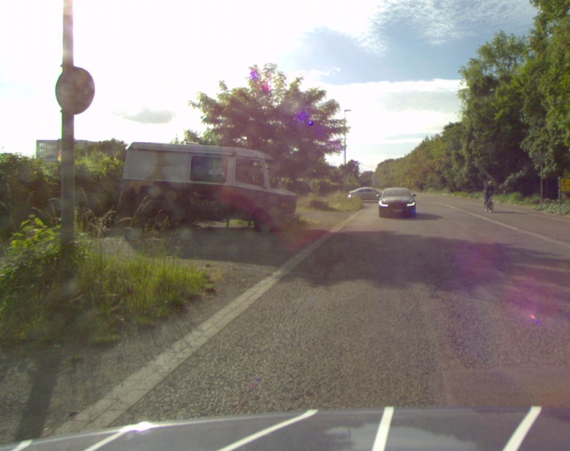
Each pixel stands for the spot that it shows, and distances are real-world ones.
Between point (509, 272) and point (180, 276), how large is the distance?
5838 millimetres

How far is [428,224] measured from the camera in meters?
18.0

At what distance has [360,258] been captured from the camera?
398 inches

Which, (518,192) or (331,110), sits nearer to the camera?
(331,110)

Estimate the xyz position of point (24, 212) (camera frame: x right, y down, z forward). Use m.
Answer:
(-6.42, -0.41, 13.20)

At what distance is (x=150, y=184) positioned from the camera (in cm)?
1466

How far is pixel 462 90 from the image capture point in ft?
172

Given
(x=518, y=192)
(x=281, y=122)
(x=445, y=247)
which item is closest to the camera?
(x=445, y=247)

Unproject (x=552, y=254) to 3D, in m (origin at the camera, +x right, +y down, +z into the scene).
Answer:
(6.30, 0.75, 9.18)

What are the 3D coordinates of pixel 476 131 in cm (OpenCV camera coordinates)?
(1973, -961, 4123)

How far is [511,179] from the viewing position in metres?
31.3

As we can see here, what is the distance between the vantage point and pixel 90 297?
562cm

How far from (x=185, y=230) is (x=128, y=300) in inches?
376

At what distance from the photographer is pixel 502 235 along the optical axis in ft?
43.4

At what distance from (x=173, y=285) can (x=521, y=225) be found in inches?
549

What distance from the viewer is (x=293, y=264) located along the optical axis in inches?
391

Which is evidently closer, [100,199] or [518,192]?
[100,199]

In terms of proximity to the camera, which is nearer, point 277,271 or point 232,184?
point 277,271

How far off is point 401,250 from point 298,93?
7.99 meters

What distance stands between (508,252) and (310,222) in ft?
31.6

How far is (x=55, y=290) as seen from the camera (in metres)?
5.75

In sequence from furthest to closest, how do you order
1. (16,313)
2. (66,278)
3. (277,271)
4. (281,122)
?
(281,122) > (277,271) > (66,278) > (16,313)

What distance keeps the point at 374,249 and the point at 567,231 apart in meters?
7.21
